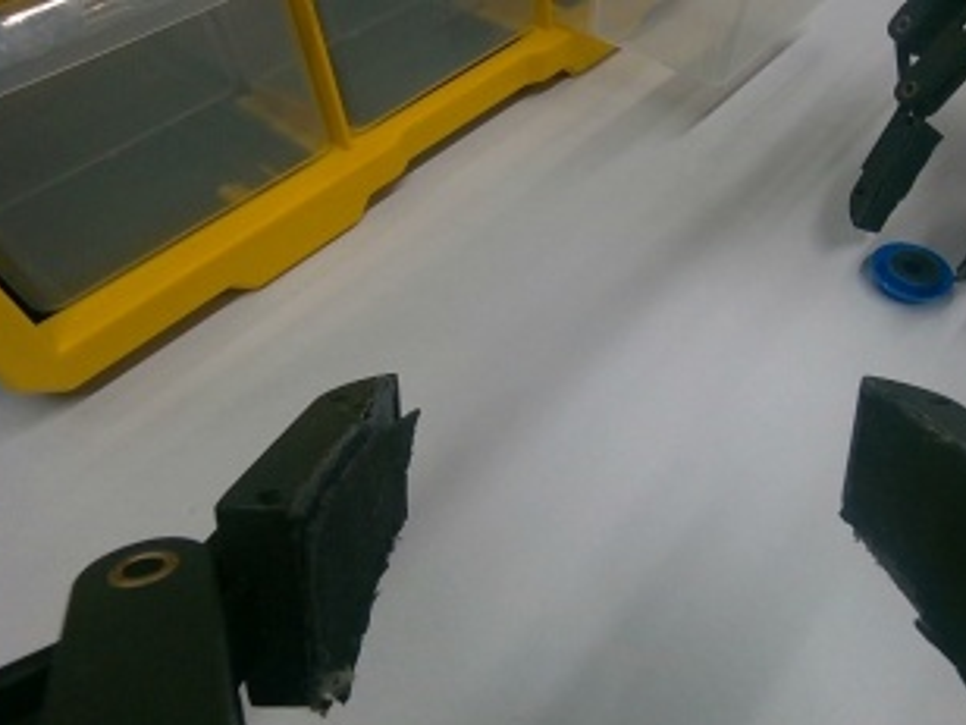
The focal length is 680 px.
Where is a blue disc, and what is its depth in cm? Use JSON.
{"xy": [911, 274], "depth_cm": 25.0}
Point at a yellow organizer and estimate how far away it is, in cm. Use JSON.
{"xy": [155, 142], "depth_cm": 21.1}
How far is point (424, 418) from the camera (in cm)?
22.2
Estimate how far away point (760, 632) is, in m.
0.18
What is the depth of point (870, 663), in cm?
17.6
